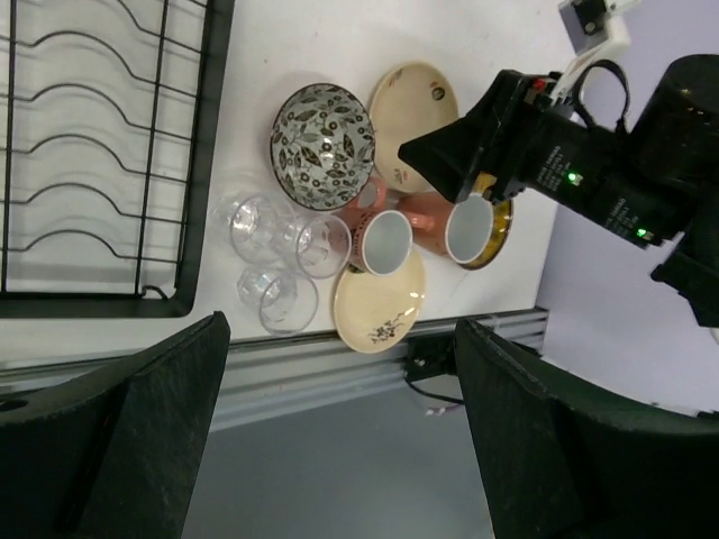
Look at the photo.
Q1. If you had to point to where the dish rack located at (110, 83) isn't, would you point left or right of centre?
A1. Right

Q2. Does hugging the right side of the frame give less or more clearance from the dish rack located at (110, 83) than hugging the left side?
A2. More

